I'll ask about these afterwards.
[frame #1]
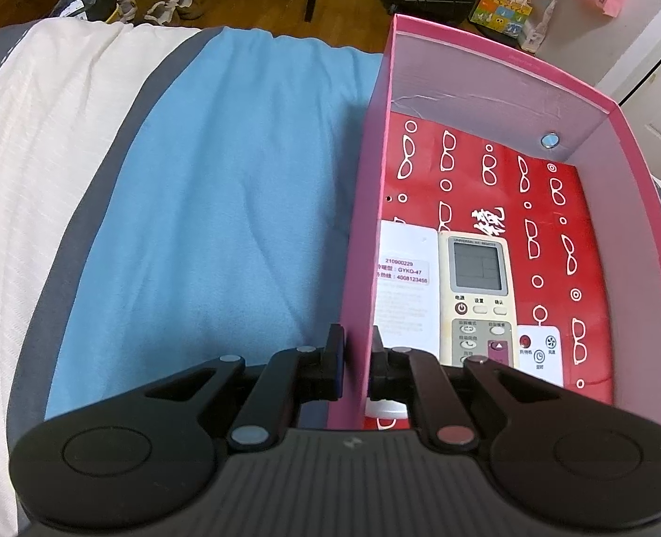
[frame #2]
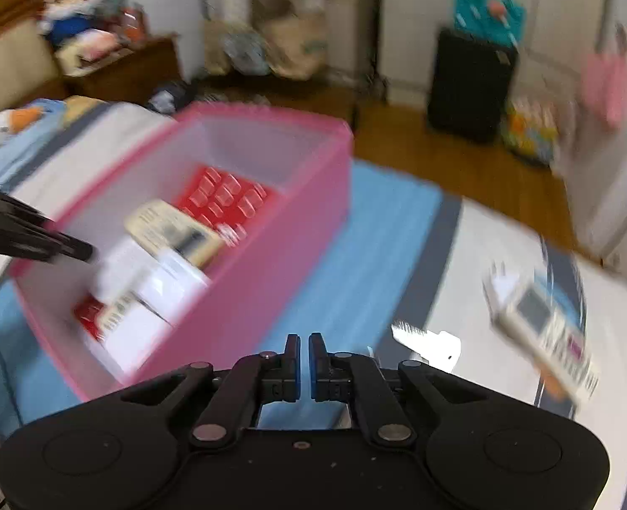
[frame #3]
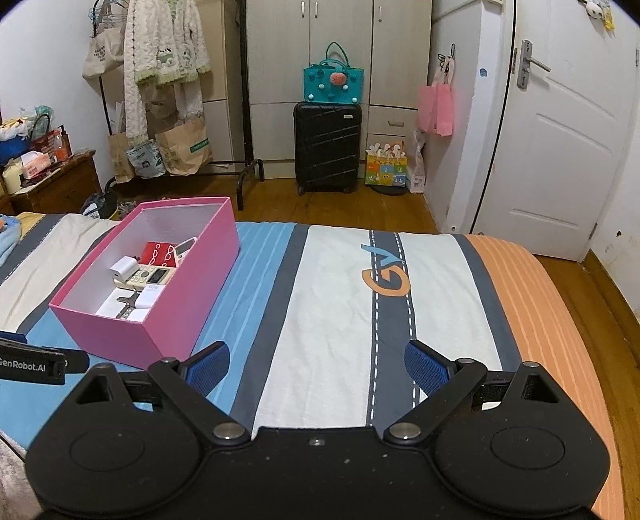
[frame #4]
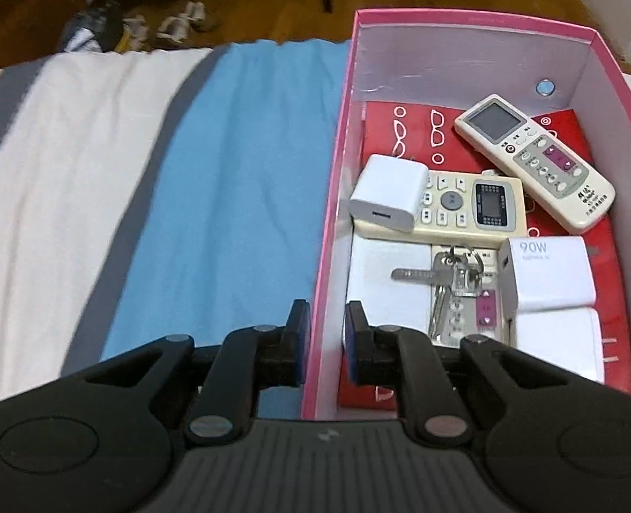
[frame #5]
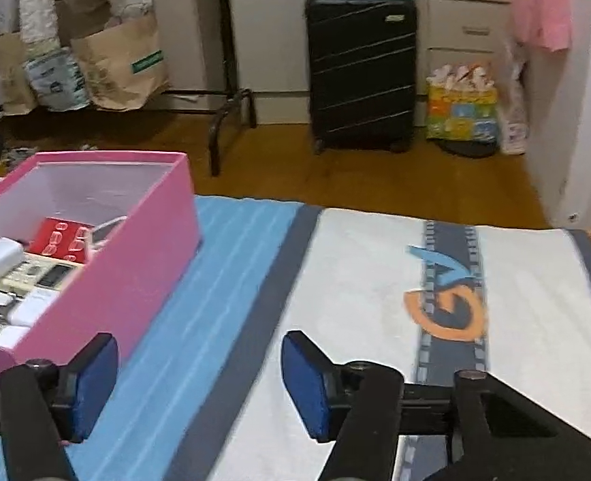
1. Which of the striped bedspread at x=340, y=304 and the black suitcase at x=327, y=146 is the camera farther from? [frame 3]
the black suitcase
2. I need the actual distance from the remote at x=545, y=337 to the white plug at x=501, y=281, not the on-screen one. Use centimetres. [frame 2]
approx. 7.8 cm
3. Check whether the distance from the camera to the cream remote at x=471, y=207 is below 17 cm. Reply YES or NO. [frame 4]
NO
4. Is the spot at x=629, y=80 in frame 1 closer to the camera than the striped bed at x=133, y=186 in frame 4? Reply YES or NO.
NO
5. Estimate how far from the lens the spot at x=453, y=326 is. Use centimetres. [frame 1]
approx. 20.5 cm
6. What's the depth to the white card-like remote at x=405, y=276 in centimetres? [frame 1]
approx. 21.2 cm
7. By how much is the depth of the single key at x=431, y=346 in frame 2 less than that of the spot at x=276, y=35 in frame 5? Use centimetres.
147.9 cm
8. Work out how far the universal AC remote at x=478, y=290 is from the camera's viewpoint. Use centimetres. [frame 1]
approx. 21.5 cm
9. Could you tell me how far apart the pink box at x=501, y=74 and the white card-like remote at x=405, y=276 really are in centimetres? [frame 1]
approx. 17.7 cm
